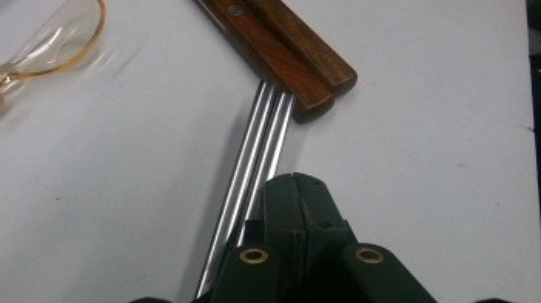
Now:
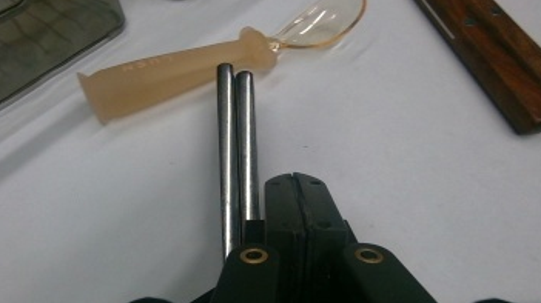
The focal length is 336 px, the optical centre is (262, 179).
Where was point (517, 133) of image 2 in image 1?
[298, 122]
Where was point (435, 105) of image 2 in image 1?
[214, 109]
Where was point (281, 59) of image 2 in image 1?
[21, 92]
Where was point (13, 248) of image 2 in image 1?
out of view
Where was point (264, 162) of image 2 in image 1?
[5, 233]
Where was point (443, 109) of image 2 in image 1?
[223, 112]
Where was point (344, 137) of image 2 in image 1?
[108, 174]
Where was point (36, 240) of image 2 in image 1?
out of view
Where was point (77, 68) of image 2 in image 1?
out of view
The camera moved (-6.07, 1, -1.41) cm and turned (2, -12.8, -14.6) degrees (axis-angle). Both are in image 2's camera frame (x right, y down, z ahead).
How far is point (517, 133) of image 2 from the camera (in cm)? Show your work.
In image 1: (298, 122)
Lens distortion: small
Corrected for the turn = (298, 122) rotated by (-2, 12.8, 14.6) degrees = (389, 152)
Disparity in x = 389 - 517 = -128 px
Pixels from centre = 389 - 262 = 127 px
Depth = (focal length * move right - pixels from centre * move ahead) / disparity = (336 * (-6.07) - 127 * (-1.41)) / (-128) = (-2039.52 - (-179.07)) / (-128) = -1860.45 / (-128) = 14.5 cm
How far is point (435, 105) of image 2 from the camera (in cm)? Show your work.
In image 1: (214, 109)
Lens distortion: small
Corrected for the turn = (214, 109) rotated by (-2, 12.8, 14.6) degrees = (306, 121)
Disparity in x = 306 - 435 = -129 px
Pixels from centre = 306 - 262 = 44 px
Depth = (focal length * move right - pixels from centre * move ahead) / disparity = (336 * (-6.07) - 44 * (-1.41)) / (-129) = (-2039.52 - (-62.04)) / (-129) = -1977.48 / (-129) = 15.3 cm
